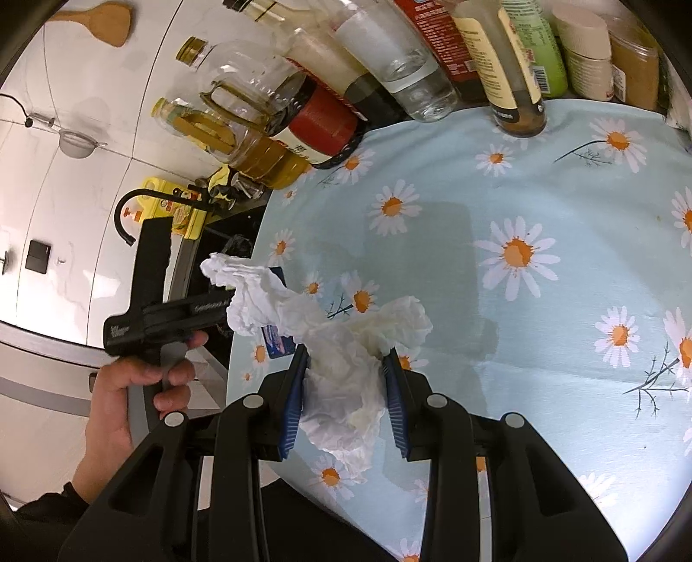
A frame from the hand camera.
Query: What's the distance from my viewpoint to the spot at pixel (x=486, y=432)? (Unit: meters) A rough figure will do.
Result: 0.06
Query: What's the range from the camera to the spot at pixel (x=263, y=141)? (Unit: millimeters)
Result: 323
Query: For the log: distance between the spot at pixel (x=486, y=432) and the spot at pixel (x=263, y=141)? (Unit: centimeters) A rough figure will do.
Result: 39
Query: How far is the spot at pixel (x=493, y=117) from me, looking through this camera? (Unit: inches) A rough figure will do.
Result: 8
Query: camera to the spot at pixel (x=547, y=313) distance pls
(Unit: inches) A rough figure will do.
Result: 6
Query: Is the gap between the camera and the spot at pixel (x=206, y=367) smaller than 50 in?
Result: yes
